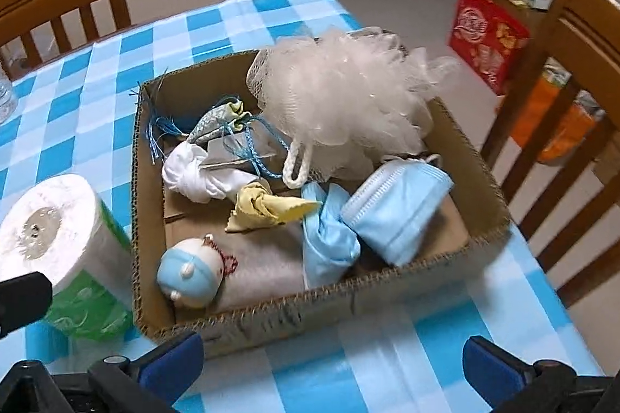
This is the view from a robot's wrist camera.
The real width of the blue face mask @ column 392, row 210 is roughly 2 inches.
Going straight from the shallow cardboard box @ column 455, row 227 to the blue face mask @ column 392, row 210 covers 3 inches.
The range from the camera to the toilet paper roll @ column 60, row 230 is 9 inches.
